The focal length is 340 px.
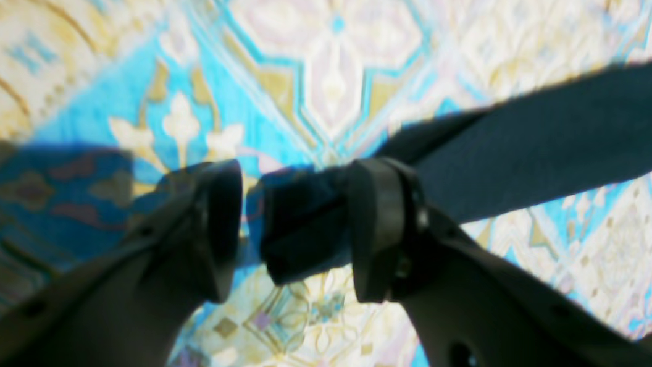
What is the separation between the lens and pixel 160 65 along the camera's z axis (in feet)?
0.381

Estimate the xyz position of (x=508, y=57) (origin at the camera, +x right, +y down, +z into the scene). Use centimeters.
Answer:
(9.4, -6.5, 18.2)

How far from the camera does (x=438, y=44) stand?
163 millimetres

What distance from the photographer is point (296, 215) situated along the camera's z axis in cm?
13.5

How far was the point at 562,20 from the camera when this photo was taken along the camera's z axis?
0.637 ft

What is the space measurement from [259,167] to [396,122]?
68 mm

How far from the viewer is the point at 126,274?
0.211ft

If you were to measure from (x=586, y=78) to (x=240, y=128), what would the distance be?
0.678ft

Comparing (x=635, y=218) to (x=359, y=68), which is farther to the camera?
(x=635, y=218)

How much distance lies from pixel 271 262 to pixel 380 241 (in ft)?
0.205

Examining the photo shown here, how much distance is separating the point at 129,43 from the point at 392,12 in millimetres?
106

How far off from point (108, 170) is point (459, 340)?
0.391ft

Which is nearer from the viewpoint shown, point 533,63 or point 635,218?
point 533,63

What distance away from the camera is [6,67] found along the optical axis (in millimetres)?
98

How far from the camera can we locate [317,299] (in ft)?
0.502

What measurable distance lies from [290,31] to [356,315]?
131 millimetres

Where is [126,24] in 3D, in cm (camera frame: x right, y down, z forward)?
(-6.7, -5.3, 11.1)

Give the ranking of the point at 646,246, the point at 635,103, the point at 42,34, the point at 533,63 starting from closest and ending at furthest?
the point at 42,34
the point at 533,63
the point at 635,103
the point at 646,246

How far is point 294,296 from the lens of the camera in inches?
5.84

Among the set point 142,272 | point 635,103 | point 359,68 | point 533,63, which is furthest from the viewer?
point 635,103

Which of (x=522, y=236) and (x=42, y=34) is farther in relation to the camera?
(x=522, y=236)

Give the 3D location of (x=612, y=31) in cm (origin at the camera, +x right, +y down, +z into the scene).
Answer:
(17.2, -9.1, 21.4)

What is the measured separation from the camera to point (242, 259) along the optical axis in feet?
0.442
